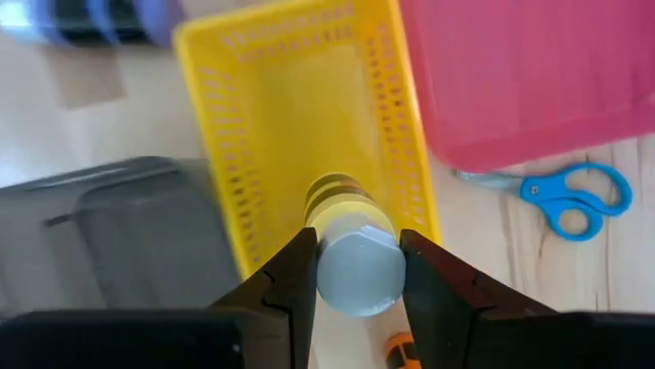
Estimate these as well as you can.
**For the yellow paint bottle at pixel (353, 246) and the yellow tray at pixel (298, 133), whose distance to the camera is larger?**
The yellow tray is further.

**how far away is the yellow tray at pixel (298, 133) from the surface at (255, 284)**
That's roughly 17 cm.

**Which one is closer up, the surface at (255, 284) or the surface at (314, 350)?**
The surface at (255, 284) is closest.

**Is distance camera to the surface at (280, 114) smaller than 60 cm?**
yes

**At what distance from the camera does the surface at (490, 209) appear?**
24 cm, roughly.

**So how far away from us is the surface at (28, 128) in this picture?**
The camera is 23 cm from the surface at (28, 128).

**Is the surface at (131, 264) in excess of 52 cm from the lens?**
no

